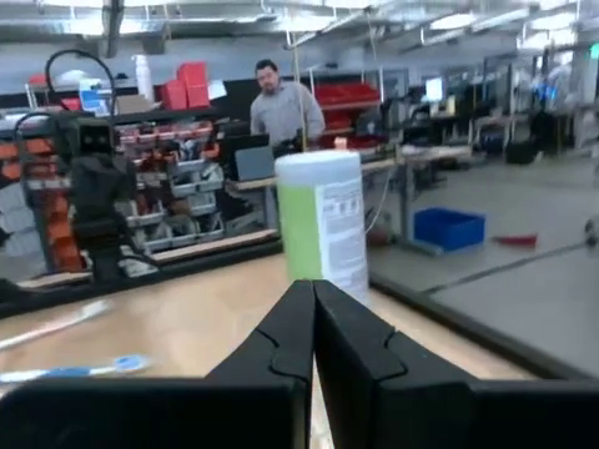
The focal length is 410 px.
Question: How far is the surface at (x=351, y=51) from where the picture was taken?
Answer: ~17.2 feet

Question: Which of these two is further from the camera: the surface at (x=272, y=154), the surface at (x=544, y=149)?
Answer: The surface at (x=544, y=149)

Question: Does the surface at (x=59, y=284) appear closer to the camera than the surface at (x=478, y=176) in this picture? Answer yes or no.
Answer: Yes

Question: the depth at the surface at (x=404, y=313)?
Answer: ~1.7 feet

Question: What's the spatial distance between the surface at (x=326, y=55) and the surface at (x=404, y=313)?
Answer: ~17.0 feet

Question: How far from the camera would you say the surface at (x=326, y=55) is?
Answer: ~17.0 feet

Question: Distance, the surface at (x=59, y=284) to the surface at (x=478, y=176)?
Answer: ~18.4 feet

